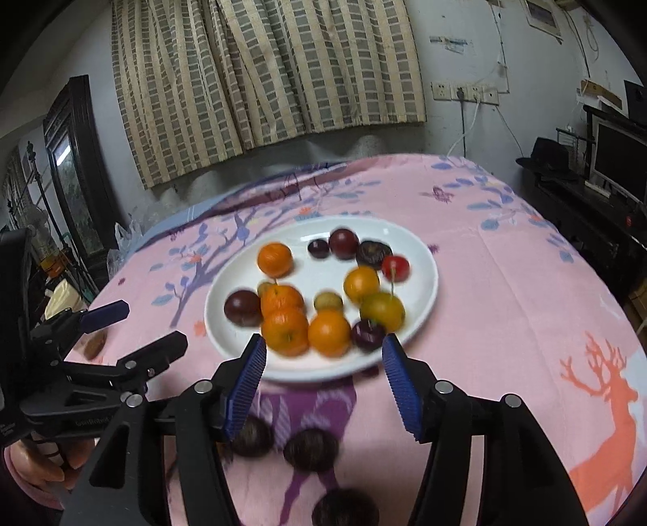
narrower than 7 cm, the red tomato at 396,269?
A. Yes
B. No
A
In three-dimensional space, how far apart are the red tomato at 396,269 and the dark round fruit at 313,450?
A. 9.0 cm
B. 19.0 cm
B
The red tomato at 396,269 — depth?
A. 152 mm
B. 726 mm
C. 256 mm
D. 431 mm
C
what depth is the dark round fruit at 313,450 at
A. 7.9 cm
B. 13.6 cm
B
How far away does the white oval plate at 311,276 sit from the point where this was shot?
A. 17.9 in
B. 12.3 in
B
